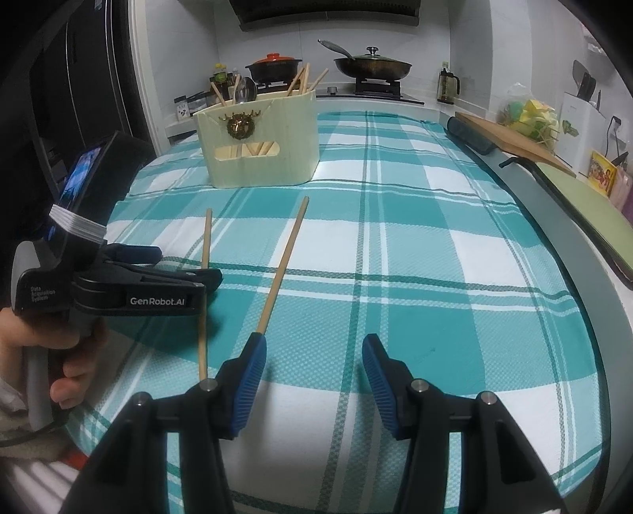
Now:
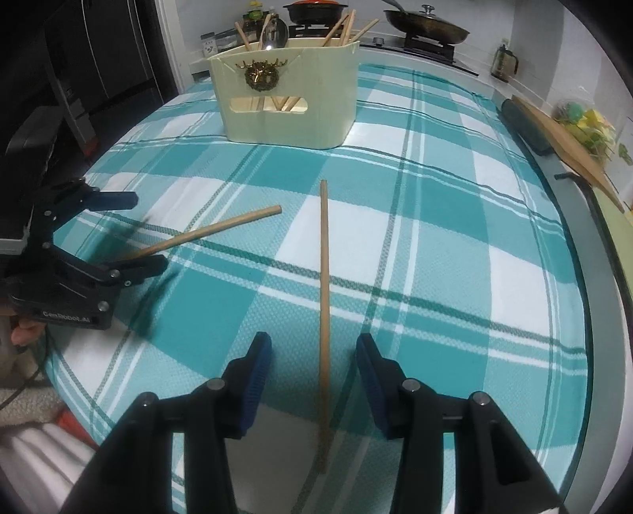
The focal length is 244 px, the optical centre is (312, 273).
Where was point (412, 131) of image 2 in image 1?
[369, 161]
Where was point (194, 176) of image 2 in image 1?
[187, 217]
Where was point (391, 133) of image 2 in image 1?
[352, 164]
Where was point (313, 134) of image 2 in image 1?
[286, 173]
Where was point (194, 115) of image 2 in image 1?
[177, 171]
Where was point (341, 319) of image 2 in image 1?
[333, 301]
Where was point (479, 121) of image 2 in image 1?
[428, 142]
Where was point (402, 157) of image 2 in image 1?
[363, 181]
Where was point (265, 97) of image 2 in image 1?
[242, 146]
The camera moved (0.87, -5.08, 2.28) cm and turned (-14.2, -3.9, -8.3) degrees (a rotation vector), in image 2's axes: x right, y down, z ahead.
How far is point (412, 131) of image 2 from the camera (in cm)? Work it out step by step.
In image 1: (369, 161)
Lens distortion: too large to triangulate
Depth by eye: about 27.3 cm
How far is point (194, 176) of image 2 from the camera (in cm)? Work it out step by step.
In image 1: (187, 217)
Lens distortion: too large to triangulate
Depth by eye: about 24.1 cm
